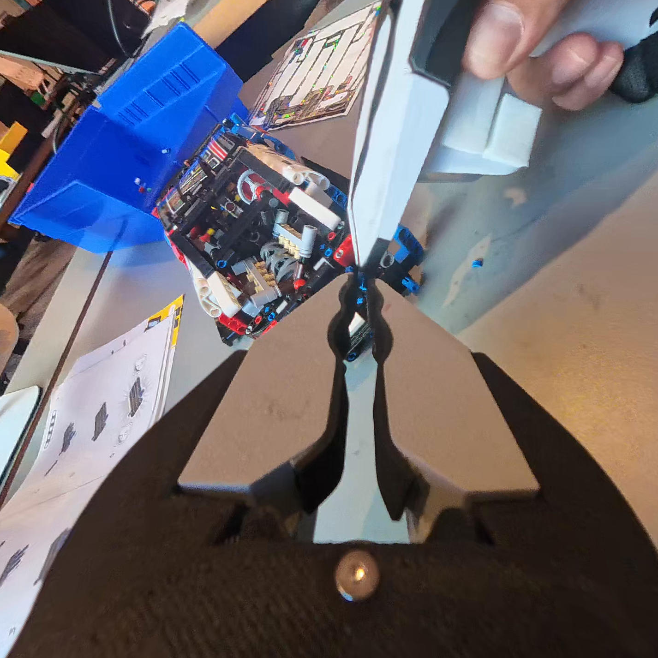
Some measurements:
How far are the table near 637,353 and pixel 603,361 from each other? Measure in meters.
0.011 m
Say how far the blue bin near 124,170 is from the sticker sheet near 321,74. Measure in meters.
0.386 m
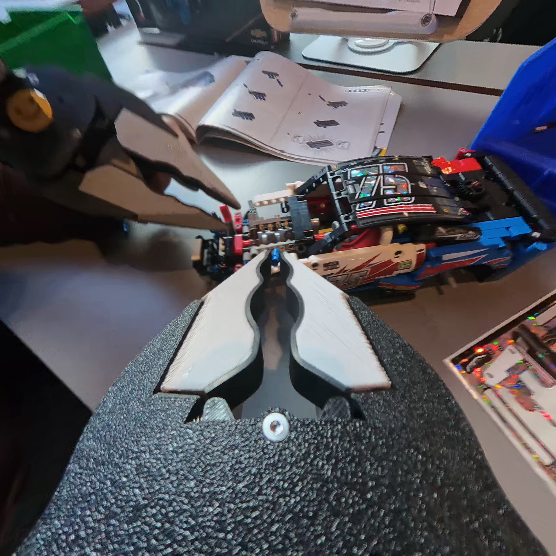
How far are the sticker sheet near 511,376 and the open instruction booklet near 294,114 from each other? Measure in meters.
0.392 m
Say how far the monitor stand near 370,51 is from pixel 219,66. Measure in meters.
0.275 m
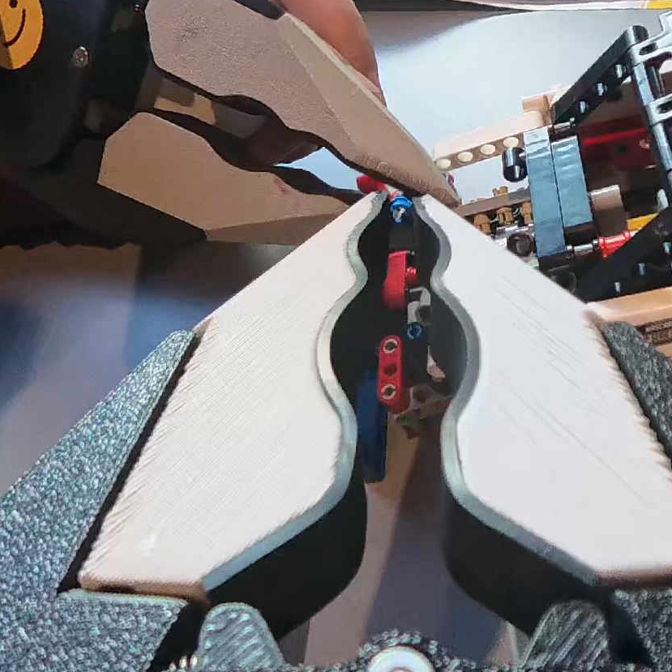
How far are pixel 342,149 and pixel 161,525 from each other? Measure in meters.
0.106 m
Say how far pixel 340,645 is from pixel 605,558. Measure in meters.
0.147 m
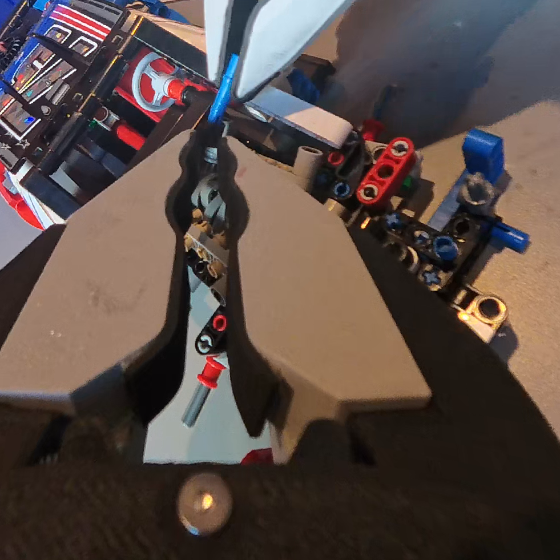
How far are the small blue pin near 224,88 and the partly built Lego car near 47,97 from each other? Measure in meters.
0.072 m
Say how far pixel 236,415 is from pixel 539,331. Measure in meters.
0.096 m
